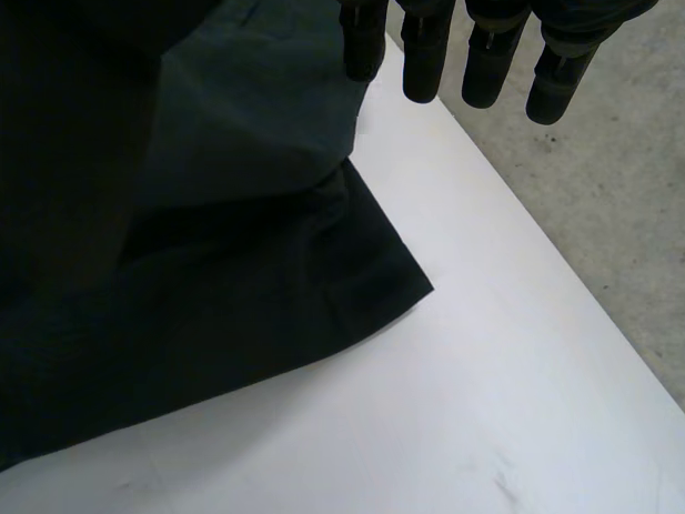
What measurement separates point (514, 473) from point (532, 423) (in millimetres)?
51

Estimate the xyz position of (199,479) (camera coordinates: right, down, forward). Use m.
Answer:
(-0.050, 0.077, 0.151)

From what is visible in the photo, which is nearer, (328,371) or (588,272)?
(328,371)

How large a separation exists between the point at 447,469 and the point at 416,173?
10.45 inches

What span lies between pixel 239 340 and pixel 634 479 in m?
0.344

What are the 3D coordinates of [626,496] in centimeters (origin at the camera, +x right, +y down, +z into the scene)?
(21.0, 17.7, 32.0)

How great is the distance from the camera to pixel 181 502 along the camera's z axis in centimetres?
14.3

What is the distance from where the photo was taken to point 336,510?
17.5 cm

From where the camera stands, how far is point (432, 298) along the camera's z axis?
1.005 ft

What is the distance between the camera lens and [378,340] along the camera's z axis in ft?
0.814

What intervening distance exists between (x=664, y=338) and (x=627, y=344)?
39mm

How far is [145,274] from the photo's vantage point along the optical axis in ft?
0.597

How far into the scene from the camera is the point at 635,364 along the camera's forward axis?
0.502 metres

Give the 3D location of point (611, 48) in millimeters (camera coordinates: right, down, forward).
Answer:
(303, -236, 488)

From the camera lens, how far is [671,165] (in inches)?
18.78

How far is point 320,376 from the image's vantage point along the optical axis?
208 millimetres

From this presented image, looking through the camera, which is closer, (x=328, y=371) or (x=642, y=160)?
(x=328, y=371)

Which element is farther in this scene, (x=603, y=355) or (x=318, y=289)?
(x=603, y=355)

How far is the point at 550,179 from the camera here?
21.87 inches

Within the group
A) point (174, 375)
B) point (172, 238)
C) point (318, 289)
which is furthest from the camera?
point (318, 289)

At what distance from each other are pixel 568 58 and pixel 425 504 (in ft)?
0.629

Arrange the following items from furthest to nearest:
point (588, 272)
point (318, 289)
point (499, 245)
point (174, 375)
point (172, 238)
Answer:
point (588, 272) → point (499, 245) → point (318, 289) → point (172, 238) → point (174, 375)

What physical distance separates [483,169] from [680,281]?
10.09 inches
